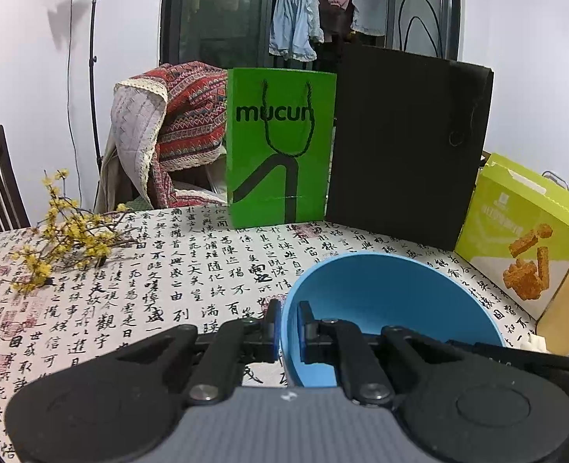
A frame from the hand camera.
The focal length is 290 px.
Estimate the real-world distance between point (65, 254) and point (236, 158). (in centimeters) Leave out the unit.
36.0

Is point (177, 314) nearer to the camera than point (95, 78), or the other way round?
point (177, 314)

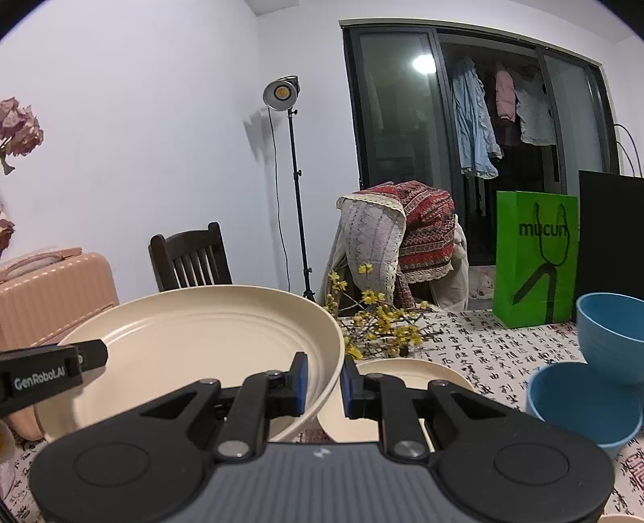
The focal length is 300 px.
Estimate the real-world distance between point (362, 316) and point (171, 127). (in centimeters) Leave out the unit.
94.0

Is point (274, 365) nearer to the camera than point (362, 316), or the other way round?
point (274, 365)

